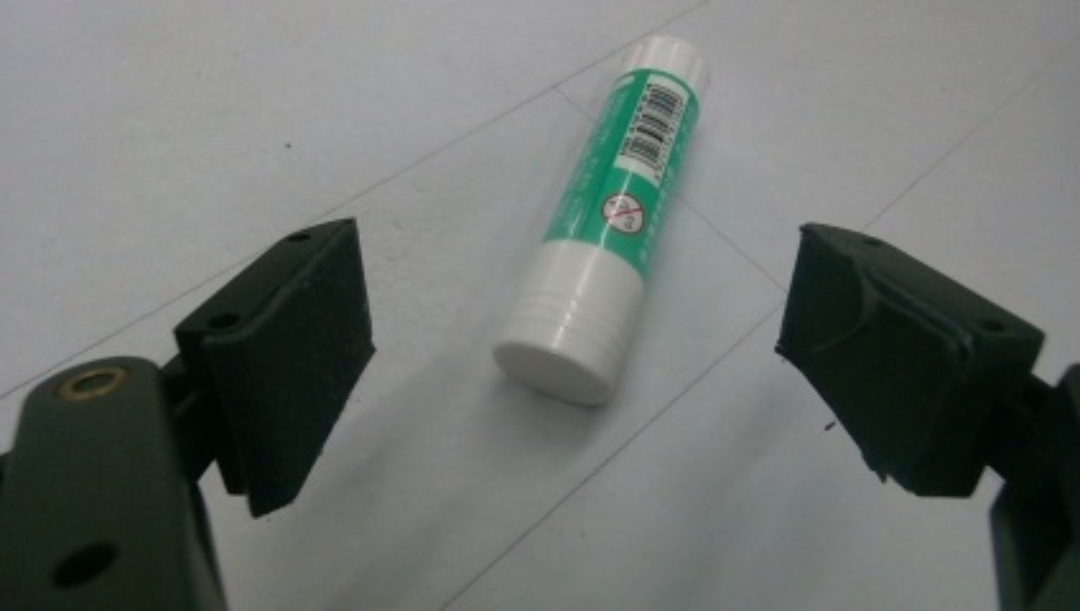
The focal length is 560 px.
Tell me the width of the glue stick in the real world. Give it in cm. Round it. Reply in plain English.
About 2 cm.
